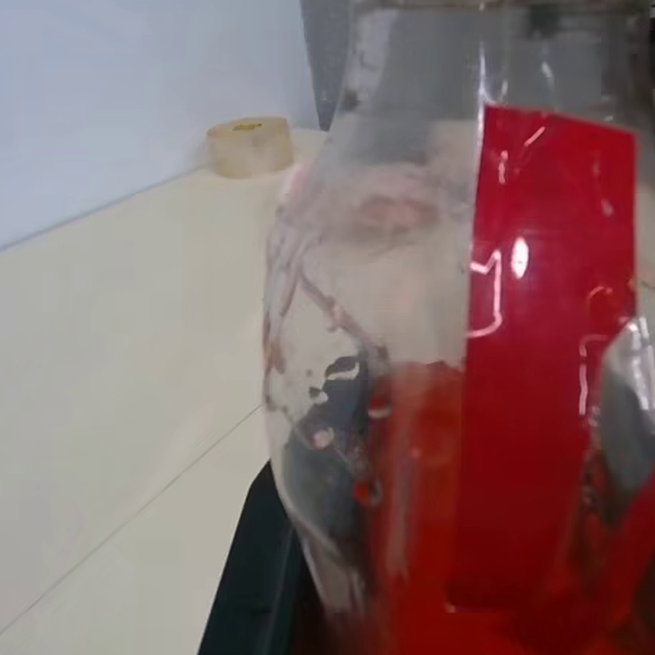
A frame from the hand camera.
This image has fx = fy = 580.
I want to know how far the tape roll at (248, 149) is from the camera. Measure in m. about 0.675 metres
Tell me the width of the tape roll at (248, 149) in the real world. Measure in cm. about 9.8 centimetres
